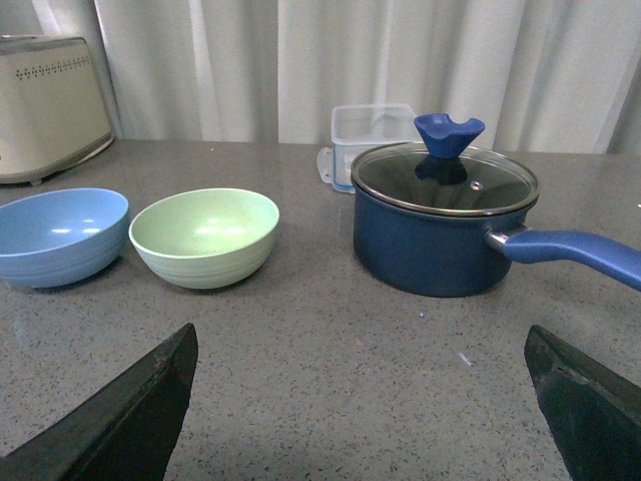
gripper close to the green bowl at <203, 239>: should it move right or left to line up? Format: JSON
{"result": "left"}
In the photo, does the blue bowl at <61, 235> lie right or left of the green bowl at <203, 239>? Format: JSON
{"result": "left"}
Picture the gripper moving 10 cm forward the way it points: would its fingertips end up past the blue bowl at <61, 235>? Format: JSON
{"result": false}
